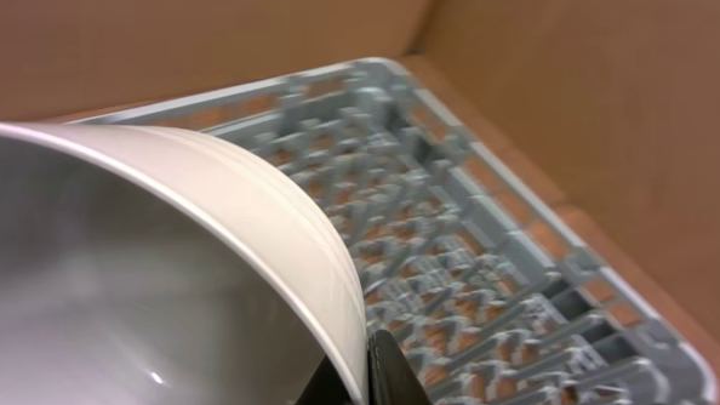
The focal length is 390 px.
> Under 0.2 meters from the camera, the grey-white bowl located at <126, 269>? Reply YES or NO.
YES.
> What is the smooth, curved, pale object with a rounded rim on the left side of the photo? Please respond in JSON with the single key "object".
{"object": "bowl"}
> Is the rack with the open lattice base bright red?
No, it is grey.
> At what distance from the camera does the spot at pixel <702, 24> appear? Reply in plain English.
It's roughly 0.436 meters from the lens.
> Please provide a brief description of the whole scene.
A pale, smooth bowl fills the left foreground, with the dark tips of a gripper at its rim near the bottom of the image. Behind it, a grey rack with an open lattice base rests among brown surfaces and appears somewhat blurred.
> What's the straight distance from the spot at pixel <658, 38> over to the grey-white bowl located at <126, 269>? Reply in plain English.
That's roughly 0.594 meters.
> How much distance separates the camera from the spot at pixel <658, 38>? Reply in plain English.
0.467 meters, roughly.
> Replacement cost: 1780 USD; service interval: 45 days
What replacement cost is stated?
The stated replacement cost is 1780 USD.
